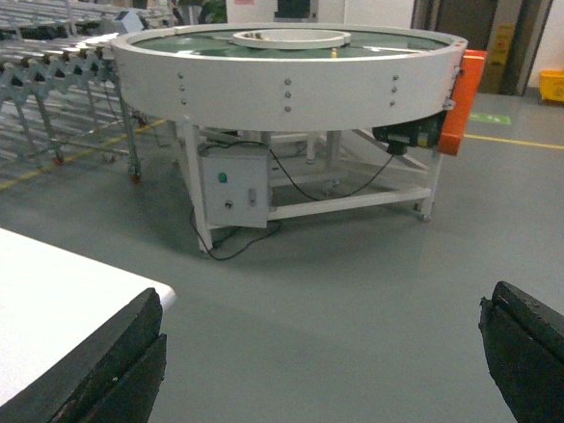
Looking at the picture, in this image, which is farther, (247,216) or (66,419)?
(247,216)

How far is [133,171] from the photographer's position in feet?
7.794

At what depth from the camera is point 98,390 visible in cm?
7.1

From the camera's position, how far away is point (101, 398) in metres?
0.072

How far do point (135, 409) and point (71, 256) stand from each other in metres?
0.455

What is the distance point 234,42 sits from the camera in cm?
193.7

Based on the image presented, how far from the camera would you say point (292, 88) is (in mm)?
1307

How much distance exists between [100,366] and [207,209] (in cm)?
157.5

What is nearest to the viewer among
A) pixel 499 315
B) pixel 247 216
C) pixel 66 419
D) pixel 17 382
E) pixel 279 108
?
pixel 66 419

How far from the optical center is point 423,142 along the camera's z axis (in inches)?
67.41

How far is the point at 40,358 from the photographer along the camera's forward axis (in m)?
0.351

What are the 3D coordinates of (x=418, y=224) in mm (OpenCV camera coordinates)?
(698, 69, 1973)

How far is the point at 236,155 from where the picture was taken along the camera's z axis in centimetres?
151.3

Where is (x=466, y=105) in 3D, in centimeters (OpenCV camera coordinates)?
(77.1, -44.6, 161.4)

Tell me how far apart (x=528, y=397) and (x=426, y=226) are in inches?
78.66

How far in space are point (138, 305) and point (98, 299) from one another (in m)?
0.372

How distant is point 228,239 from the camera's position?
1876 millimetres

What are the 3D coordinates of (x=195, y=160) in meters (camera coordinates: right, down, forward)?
(-0.336, -0.198, 1.521)

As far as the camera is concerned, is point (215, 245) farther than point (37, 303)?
Yes

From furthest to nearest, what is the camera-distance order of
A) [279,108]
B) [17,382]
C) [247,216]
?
[247,216]
[279,108]
[17,382]

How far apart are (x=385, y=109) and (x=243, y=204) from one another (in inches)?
26.10

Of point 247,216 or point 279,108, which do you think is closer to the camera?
point 279,108

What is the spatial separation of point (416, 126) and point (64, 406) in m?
1.796
